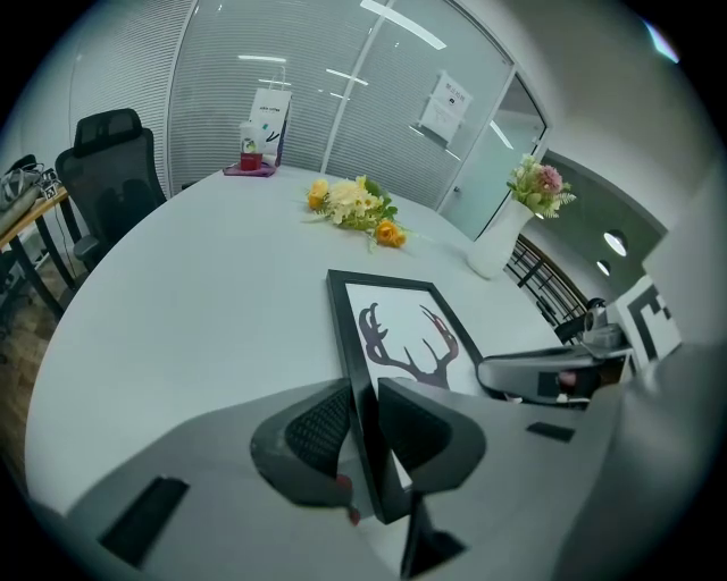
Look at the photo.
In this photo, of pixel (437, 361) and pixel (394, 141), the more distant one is pixel (394, 141).
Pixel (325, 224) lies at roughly 29.1 cm from the camera.
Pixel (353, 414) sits 10.4 cm from the camera.
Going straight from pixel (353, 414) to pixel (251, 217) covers 29.7 cm.
